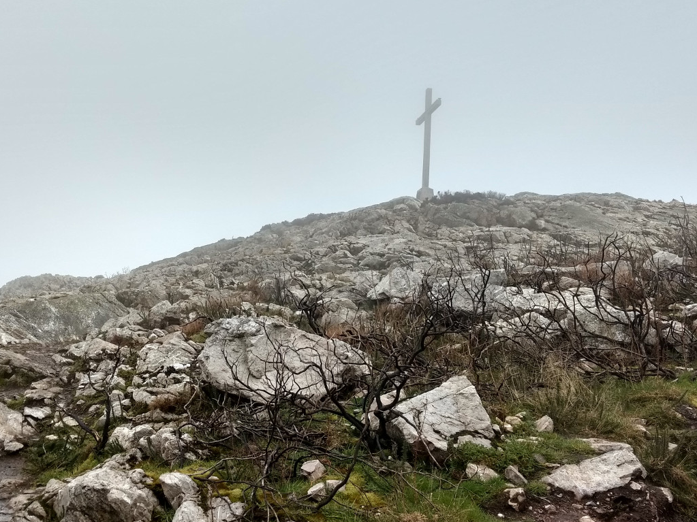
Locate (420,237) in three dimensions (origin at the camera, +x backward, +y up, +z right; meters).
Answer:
(-20.12, 0.91, 2.71)

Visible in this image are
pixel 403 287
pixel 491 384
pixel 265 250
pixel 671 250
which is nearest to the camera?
pixel 491 384

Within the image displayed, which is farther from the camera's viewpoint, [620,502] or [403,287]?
[403,287]

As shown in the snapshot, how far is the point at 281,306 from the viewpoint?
435 inches

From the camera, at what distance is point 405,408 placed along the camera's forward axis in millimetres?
5179

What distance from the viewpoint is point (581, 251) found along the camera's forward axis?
15.3 meters

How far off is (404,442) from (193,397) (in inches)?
106

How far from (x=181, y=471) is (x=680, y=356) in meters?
6.77

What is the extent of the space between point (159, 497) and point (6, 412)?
3.43 metres

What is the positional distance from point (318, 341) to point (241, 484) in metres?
2.52

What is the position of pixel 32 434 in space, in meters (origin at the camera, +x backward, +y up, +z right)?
(-5.77, -2.24, -4.05)

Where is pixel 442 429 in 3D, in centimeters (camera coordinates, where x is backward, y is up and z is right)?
(-493, -164, 87)

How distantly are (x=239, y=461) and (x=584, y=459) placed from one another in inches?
125

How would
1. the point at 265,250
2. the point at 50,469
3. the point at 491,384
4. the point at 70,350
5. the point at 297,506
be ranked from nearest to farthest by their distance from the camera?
the point at 297,506, the point at 50,469, the point at 491,384, the point at 70,350, the point at 265,250

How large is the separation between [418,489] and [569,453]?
161 centimetres

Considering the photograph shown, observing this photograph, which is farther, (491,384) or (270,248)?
(270,248)

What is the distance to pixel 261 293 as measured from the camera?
40.9ft

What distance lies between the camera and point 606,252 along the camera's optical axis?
13869mm

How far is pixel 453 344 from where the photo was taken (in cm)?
774

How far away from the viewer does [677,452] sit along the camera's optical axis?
4.74 m

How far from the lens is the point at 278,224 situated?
30.5m

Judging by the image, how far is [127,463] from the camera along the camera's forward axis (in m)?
4.64

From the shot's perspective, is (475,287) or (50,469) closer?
(50,469)
